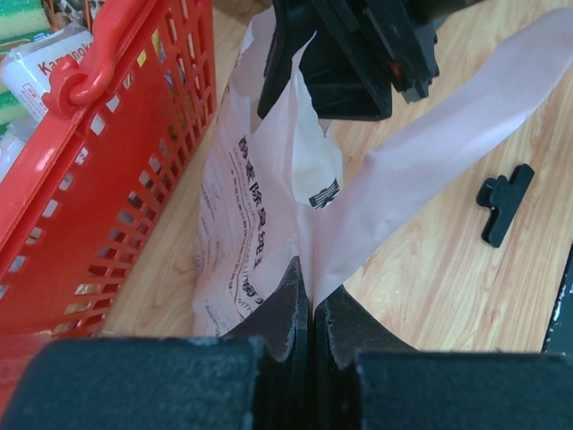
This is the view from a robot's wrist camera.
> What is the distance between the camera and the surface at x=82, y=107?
roughly 6.9 inches
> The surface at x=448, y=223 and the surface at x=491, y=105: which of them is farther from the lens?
the surface at x=448, y=223
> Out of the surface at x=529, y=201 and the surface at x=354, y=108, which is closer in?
the surface at x=354, y=108
